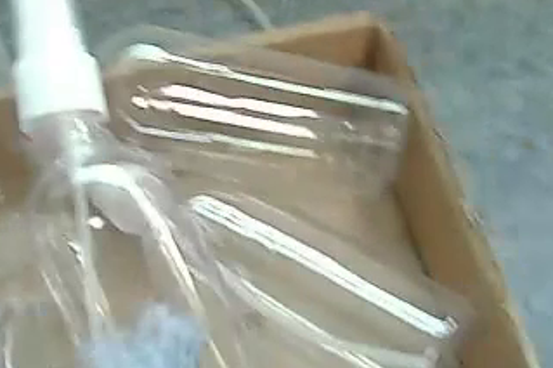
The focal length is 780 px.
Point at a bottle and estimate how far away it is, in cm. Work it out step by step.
Position in the image: (250, 115)
Edge pixels: (235, 183), (264, 49)
Size in pixels = sqrt((264 - 235)^2 + (183 - 49)^2) = 137 px
Real size ≈ 4.5 cm
Depth = focal length * real size / size in pixels = 780 * 4.5 / 137 = 25.6 cm
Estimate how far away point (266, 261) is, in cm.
23.9
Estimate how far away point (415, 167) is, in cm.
24.4
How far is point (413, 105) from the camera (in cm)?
24.3
